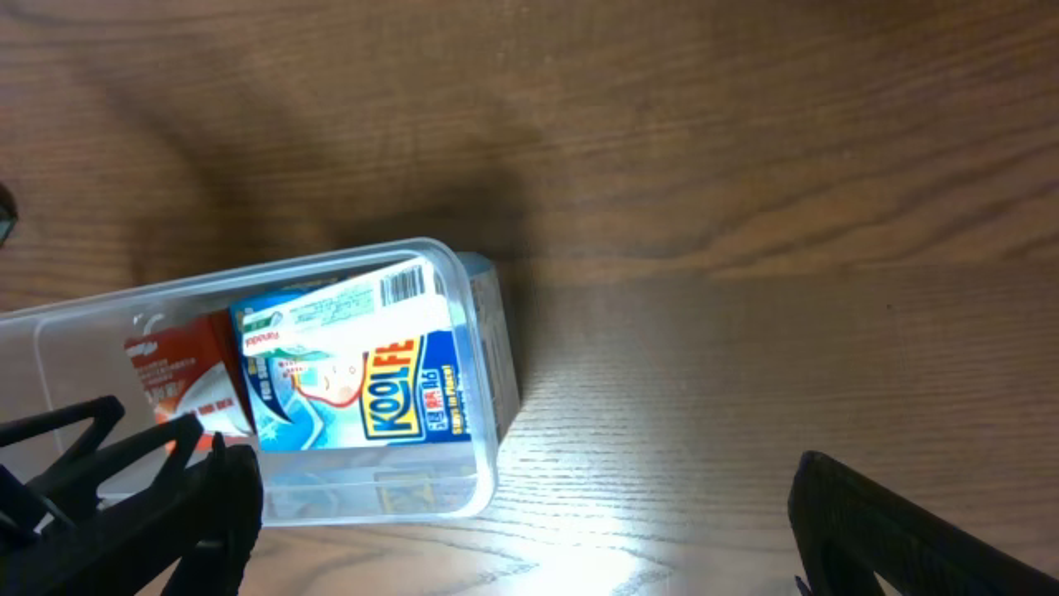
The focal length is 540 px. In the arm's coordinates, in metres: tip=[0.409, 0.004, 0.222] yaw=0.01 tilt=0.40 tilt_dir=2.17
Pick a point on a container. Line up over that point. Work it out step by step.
Container: pixel (394, 482)
Where the gripper would land: (615, 316)
Offset right in the picture ≈ -0.124 m
Offset up in the picture ≈ -0.099 m
Picture right, in the arm's axes = (cos(yaw), sin(yaw)) = (cos(0.01), sin(0.01)) = (1.000, 0.010)
Picture up, in the arm's axes = (-sin(yaw), cos(yaw)) = (-0.010, 1.000)
Move = offset right * picture right + offset up * picture up = -0.124 * (1.000, 0.010) + (-0.099) * (-0.010, 1.000) = (-0.123, -0.100) m
New position = tip + move = (0.409, 0.004) + (-0.123, -0.100) = (0.286, -0.096) m
Length of the move = sqrt((-0.123)^2 + (-0.100)^2) = 0.159 m
Lined up before moving (within 0.02 m)? 0.159 >= 0.02, so no
